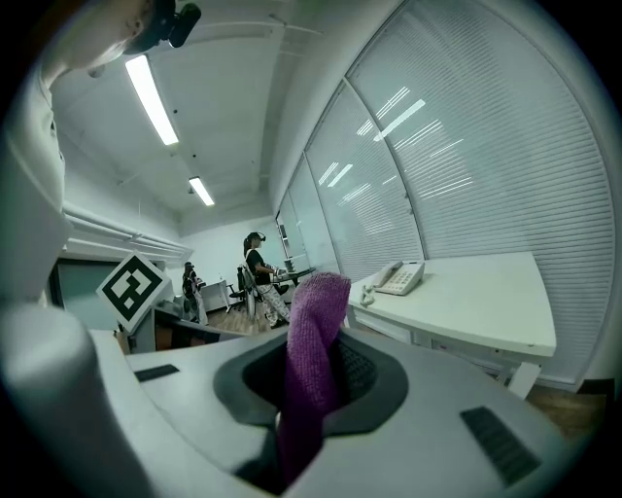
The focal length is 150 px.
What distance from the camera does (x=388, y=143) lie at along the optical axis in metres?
0.811

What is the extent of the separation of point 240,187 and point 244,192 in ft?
1.336

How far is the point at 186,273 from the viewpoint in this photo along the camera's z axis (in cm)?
292.7

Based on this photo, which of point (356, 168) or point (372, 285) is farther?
point (356, 168)

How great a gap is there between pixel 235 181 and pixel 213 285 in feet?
10.300

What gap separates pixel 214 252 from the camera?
4107 mm

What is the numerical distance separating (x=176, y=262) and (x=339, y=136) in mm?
4920

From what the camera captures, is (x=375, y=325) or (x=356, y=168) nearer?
(x=356, y=168)

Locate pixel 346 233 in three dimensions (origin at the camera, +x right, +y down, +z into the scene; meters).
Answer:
(0.364, -0.192, 1.562)

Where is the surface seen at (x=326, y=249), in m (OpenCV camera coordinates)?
(0.187, -0.030, 2.075)

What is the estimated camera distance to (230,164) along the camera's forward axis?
9.832 feet

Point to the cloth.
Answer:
[314,360]

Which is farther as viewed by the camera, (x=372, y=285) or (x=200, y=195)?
(x=200, y=195)

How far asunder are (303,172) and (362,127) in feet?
4.171

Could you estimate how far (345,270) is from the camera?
1.760 meters

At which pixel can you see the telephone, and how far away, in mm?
[400, 276], 553 mm

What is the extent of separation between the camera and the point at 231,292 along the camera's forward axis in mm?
3982

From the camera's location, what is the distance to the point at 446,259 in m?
0.658

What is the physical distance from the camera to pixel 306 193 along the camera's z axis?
2182mm
